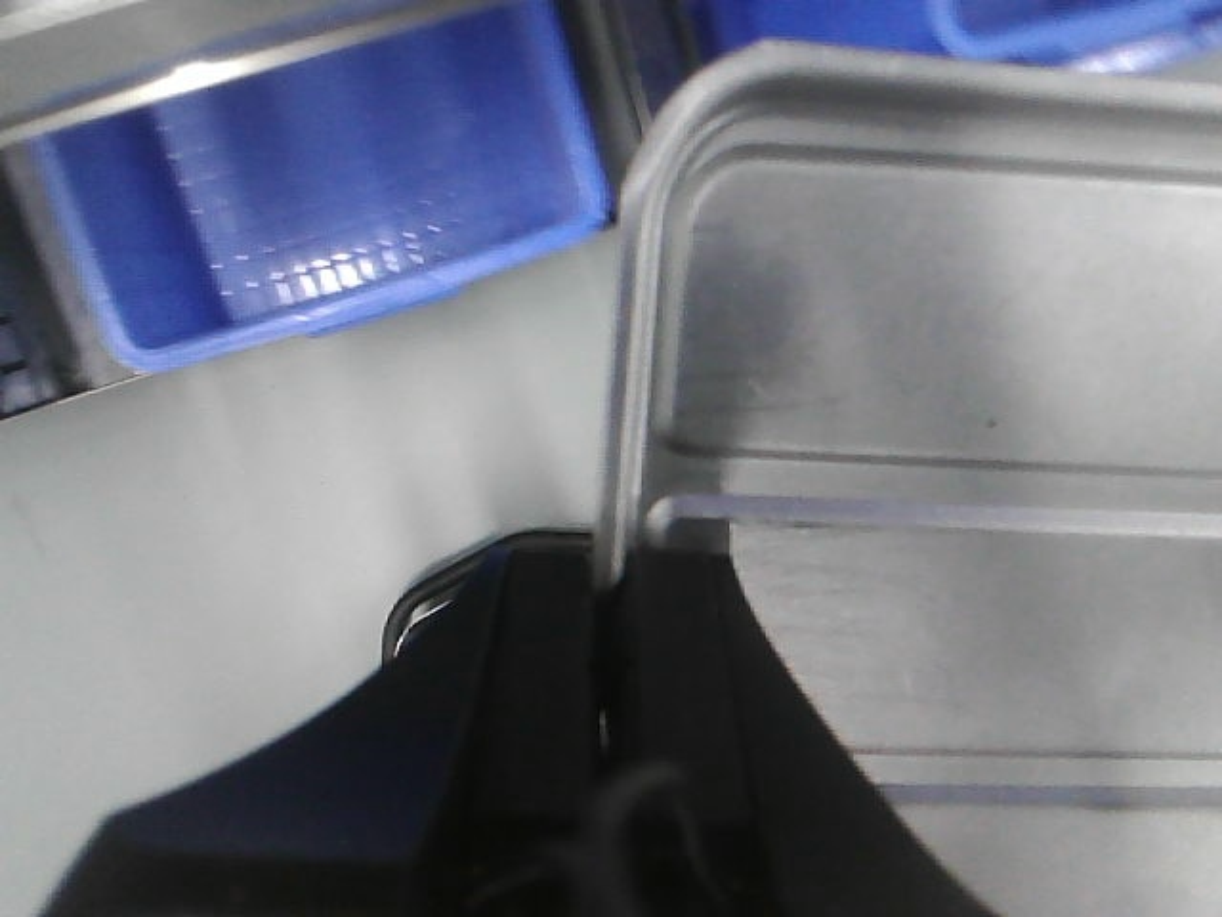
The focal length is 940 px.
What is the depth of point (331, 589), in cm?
91.6
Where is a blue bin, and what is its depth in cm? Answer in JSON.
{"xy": [329, 191], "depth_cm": 80.6}
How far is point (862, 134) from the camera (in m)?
0.127
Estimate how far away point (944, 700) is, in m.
0.159
